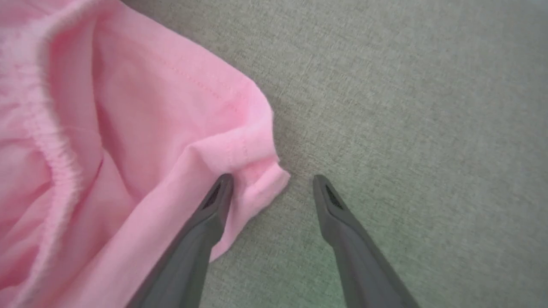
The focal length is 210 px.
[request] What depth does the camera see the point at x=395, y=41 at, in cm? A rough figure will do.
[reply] Depth: 12 centimetres.
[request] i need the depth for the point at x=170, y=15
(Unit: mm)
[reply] Close to 114 millimetres.
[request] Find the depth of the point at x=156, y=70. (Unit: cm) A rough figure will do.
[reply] I'd estimate 10 centimetres.
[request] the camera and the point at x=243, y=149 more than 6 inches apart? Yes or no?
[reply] No
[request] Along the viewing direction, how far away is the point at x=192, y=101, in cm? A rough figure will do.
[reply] Maybe 10 centimetres.
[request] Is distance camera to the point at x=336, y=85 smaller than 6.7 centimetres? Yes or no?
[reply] No
